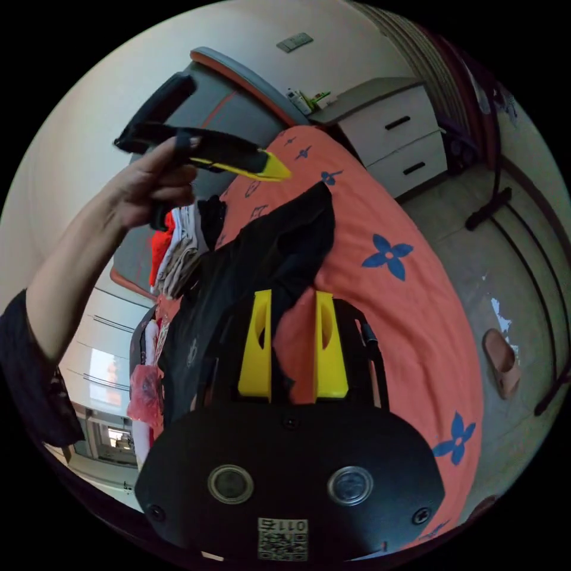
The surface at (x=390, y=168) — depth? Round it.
approximately 63 cm
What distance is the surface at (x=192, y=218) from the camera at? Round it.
approximately 57 cm
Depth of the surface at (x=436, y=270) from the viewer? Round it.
approximately 14 cm
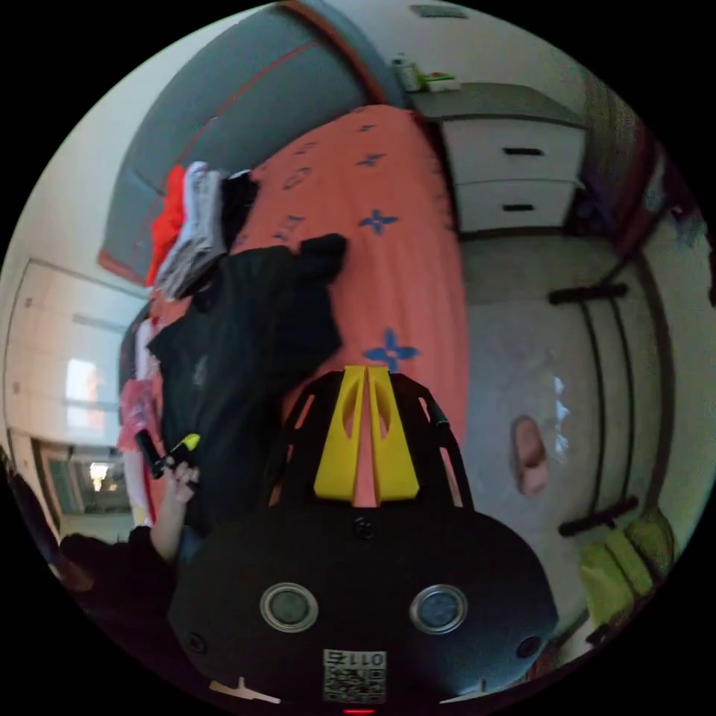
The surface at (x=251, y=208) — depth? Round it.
approximately 52 cm
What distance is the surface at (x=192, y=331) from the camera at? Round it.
approximately 54 cm
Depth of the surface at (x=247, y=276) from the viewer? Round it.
approximately 38 cm
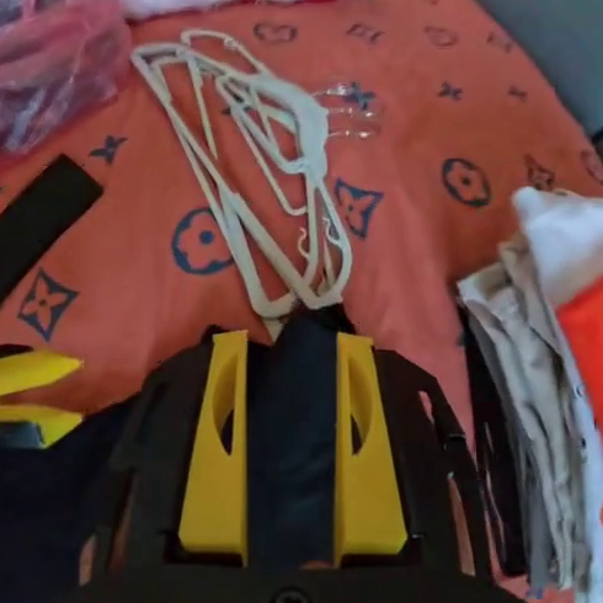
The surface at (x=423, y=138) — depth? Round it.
approximately 49 cm
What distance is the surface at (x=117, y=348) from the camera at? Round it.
approximately 33 cm
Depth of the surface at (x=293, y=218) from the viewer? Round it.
approximately 40 cm
